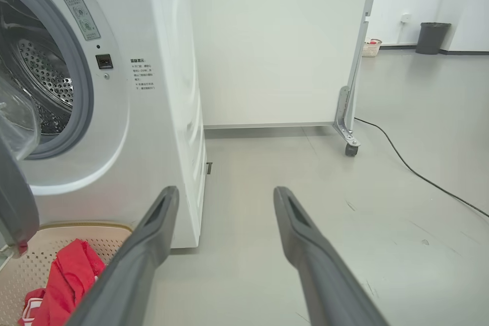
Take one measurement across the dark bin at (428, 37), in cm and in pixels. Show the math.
True size ~ 22.5 cm
Endpoints: (419, 35), (443, 40)
Size in pixels = sqrt((443 - 419)**2 + (40 - 35)**2) = 25 px
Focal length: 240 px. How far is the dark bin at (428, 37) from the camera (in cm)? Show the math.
Distance from the camera = focal length * true size / size in pixels = 240 * 22.5 / 25 = 216.0 cm
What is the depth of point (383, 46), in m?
2.571
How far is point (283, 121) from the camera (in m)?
1.024
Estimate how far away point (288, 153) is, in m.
0.957
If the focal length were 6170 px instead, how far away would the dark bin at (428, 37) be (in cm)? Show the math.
Distance from the camera = focal length * true size / size in pixels = 6170 * 22.5 / 25 = 5553.0 cm
